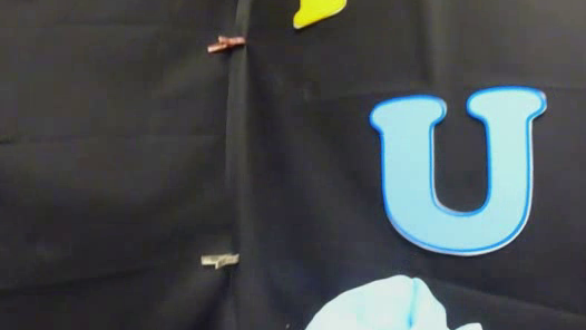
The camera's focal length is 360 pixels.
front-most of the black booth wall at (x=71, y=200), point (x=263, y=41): The black booth wall at (x=71, y=200)
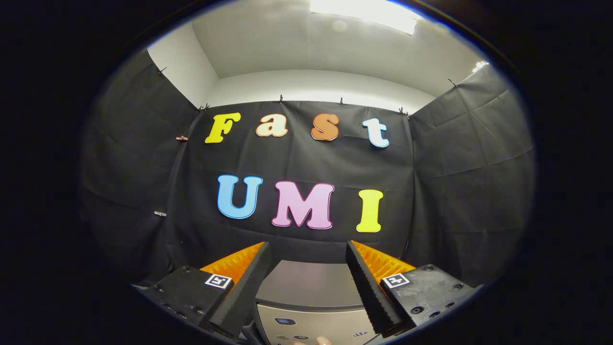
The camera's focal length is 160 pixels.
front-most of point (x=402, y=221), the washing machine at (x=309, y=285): The washing machine at (x=309, y=285)
